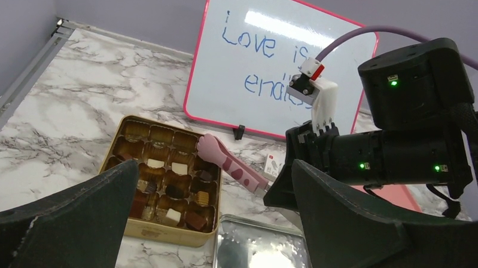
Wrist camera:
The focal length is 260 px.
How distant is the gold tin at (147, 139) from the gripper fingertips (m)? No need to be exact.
Roughly 0.30 meters.

